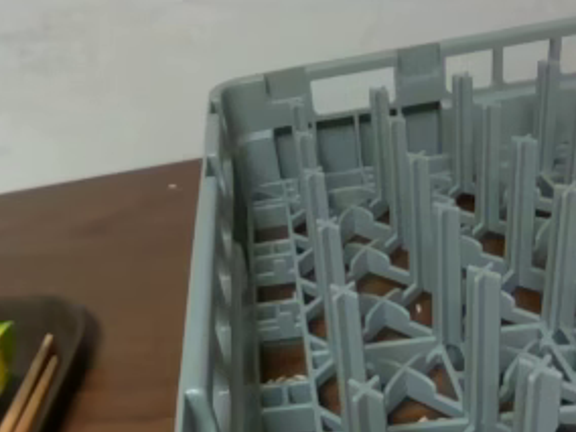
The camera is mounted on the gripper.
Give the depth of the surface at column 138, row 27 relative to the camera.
21.8 in
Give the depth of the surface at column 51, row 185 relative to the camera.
24.0 in
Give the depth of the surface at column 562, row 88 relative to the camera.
17.6 in
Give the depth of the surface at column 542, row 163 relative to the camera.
17.6 in
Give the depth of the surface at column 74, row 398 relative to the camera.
13.7 in
